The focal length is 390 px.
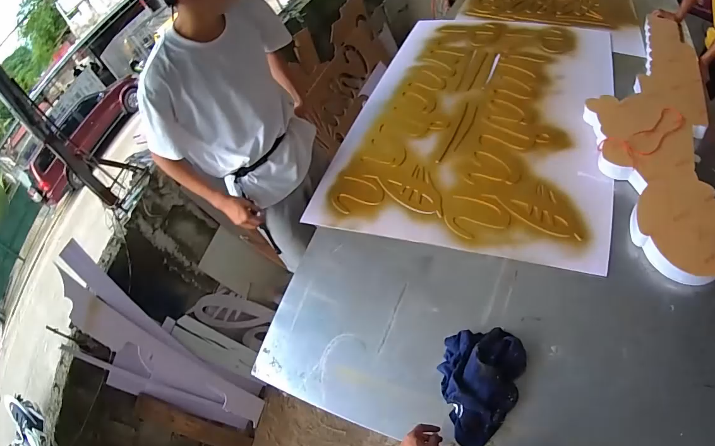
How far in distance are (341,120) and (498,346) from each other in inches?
69.82

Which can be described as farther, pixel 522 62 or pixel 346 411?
pixel 522 62

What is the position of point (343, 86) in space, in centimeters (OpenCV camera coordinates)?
(-10.5, -82.2, 224.1)

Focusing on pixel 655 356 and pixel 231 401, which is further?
pixel 231 401

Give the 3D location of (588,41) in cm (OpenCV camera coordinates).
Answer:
(93.9, -82.5, 132.5)

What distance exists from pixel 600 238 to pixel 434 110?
28.64 inches

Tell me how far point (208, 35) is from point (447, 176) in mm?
787

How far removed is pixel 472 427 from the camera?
2.333 feet

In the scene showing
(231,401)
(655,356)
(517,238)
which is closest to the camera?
(655,356)

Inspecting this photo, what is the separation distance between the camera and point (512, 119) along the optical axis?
1183mm

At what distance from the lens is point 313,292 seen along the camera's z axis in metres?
1.108

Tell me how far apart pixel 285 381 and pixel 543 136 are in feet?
3.471

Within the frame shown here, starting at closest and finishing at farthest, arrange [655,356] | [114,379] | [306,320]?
[655,356] < [306,320] < [114,379]

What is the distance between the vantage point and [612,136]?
3.097 ft

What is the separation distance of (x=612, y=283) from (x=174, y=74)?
1.176 meters

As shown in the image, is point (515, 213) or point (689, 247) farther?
point (515, 213)

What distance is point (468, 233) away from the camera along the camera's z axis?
1008mm

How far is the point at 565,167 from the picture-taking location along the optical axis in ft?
3.324

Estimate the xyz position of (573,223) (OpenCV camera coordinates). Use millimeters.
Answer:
(567, -9, 918)

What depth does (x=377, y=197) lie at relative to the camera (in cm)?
118.8

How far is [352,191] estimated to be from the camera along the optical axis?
1.236 meters

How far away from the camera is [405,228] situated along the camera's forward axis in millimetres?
1086

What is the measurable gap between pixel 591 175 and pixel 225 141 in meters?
1.040
